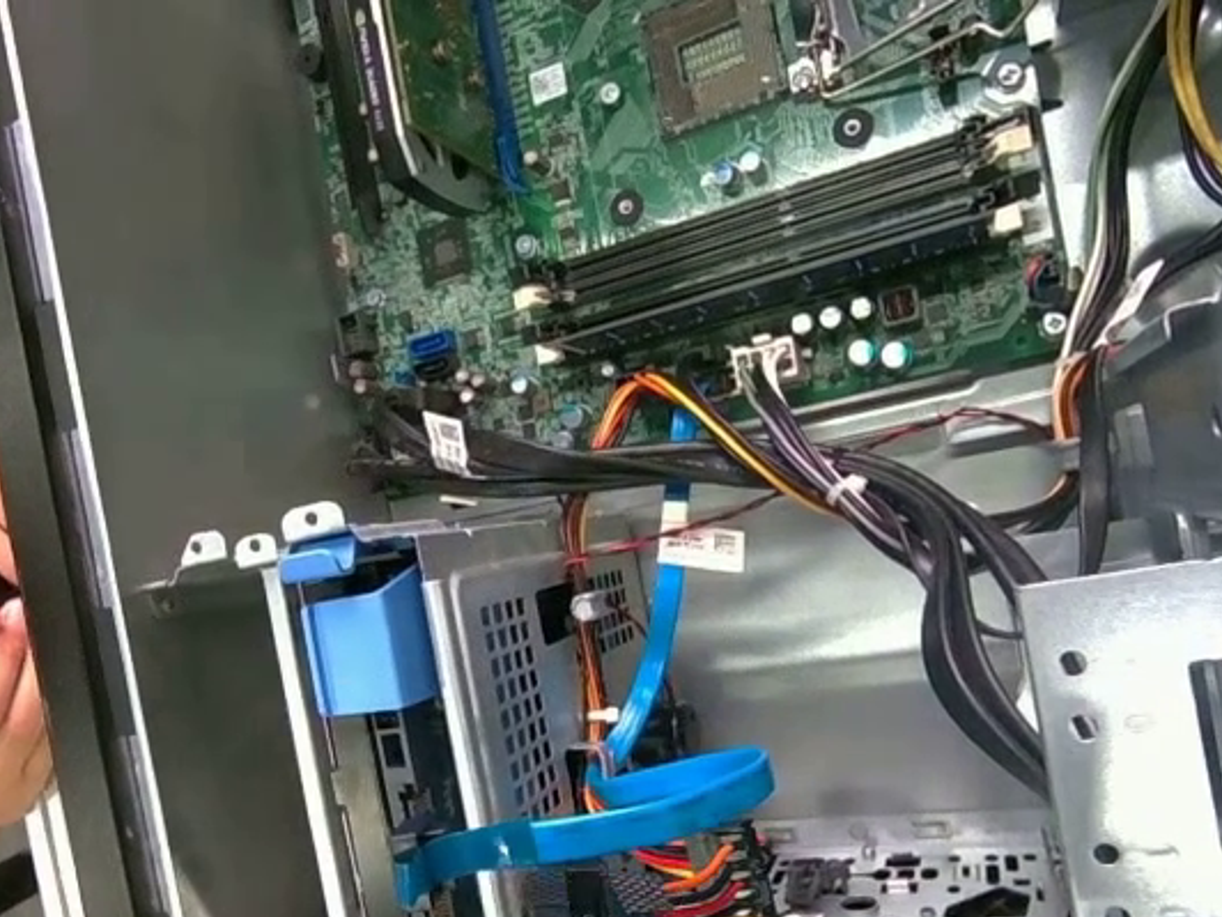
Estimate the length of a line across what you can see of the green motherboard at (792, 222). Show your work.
True size ≈ 25.3 cm
Edge pixels: (334, 222), (1053, 222)
Size in pixels = 1053 − 334 = 719 px
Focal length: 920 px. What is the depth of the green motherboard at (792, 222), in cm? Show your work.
Depth = focal length × true size ÷ size in pixels = 920 × 25.3 ÷ 719 = 32.4 cm
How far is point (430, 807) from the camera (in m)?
0.209
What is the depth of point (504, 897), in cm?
20.6
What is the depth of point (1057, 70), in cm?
26.2
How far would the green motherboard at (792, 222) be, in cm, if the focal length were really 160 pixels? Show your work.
Depth = focal length × true size ÷ size in pixels = 160 × 25.3 ÷ 719 = 5.6 cm
